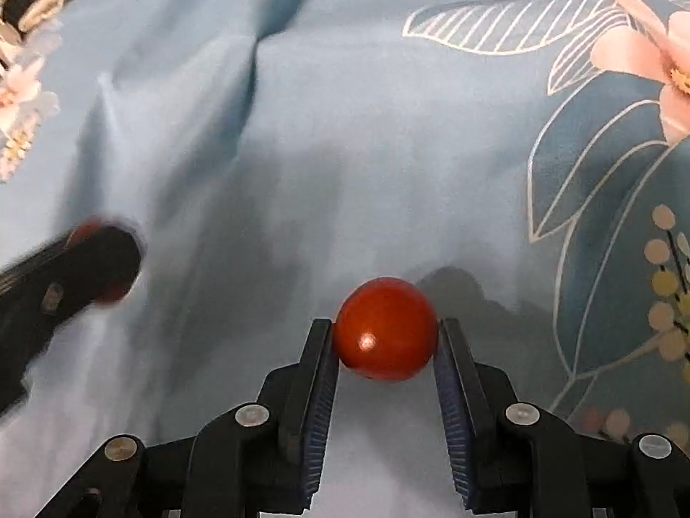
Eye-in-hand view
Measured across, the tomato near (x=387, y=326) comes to 2.6 centimeters.
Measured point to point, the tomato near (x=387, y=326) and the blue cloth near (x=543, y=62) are 12.7 centimeters apart.
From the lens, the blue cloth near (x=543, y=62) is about 16.9 centimeters away.
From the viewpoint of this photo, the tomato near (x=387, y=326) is 10.8 centimeters away.
